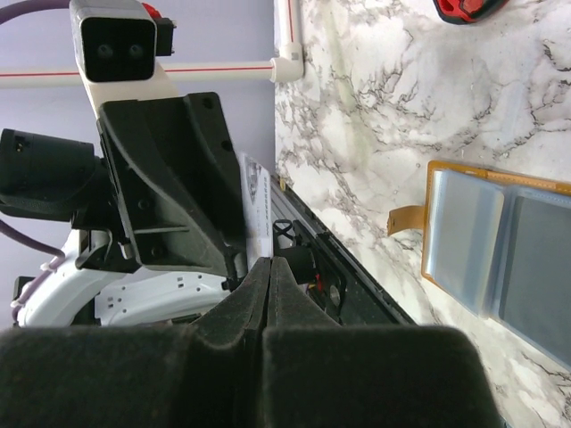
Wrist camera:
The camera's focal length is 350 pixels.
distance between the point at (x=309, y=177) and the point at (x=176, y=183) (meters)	0.39
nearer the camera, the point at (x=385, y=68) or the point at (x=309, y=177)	point at (x=385, y=68)
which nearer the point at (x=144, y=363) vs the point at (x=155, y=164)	point at (x=144, y=363)
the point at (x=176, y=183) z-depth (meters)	0.19
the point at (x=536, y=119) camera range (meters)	0.20
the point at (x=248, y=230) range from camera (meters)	0.17
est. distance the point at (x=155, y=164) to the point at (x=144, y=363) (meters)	0.17
